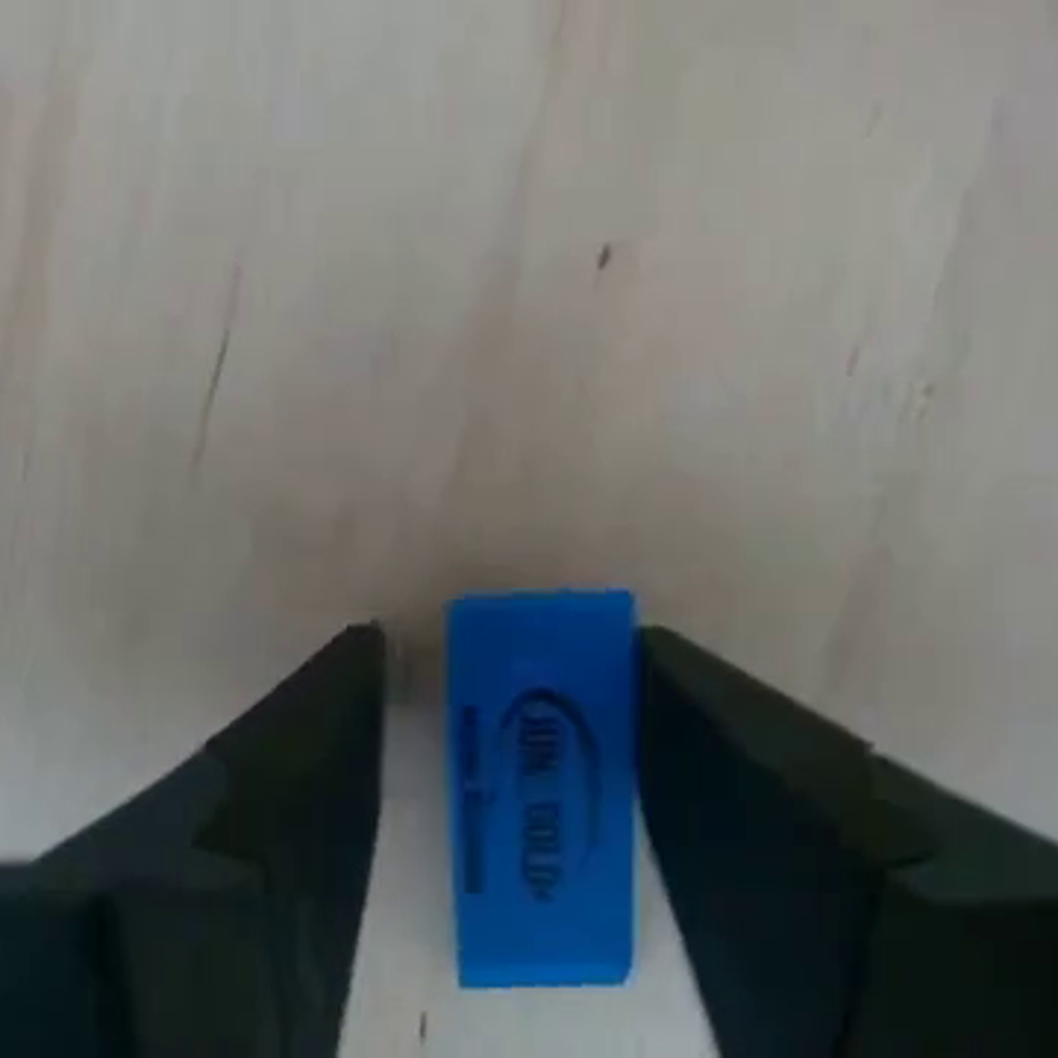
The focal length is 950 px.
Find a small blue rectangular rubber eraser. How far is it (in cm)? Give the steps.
Location: (539, 648)
Edge pixels: (542, 595), (542, 983)
Size in pixels = 983 - 595 = 388 px
Actual size ≈ 3.8 cm
Depth = focal length * actual size / size in pixels = 950 * 3.8 / 388 = 9.3 cm
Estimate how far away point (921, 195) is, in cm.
8.5
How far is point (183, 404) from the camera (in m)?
0.087
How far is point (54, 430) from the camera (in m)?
0.087
